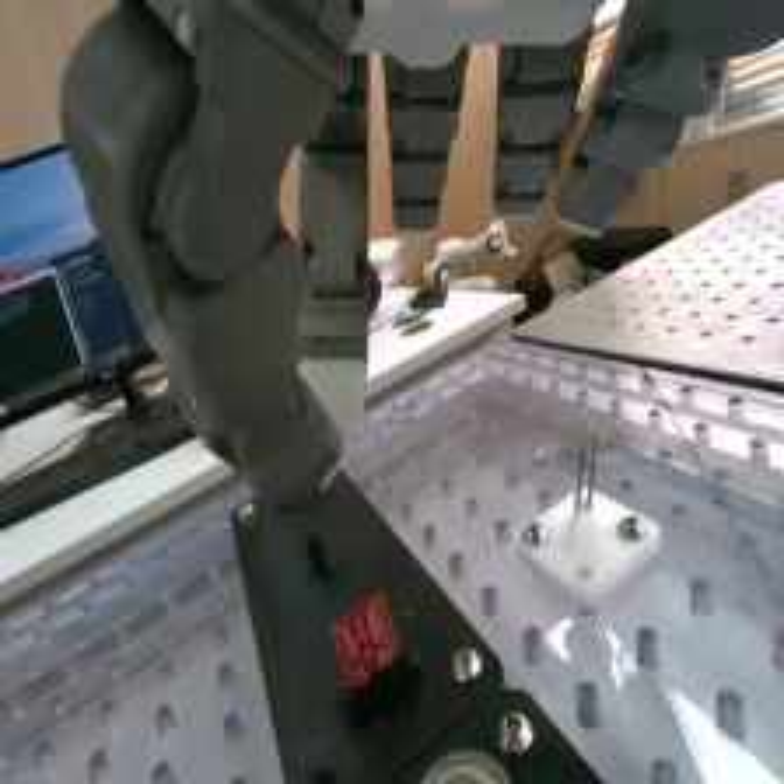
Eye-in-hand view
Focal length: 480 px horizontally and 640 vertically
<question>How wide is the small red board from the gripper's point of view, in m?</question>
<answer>Something like 0.02 metres.</answer>
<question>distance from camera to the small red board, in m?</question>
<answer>0.16 metres.</answer>
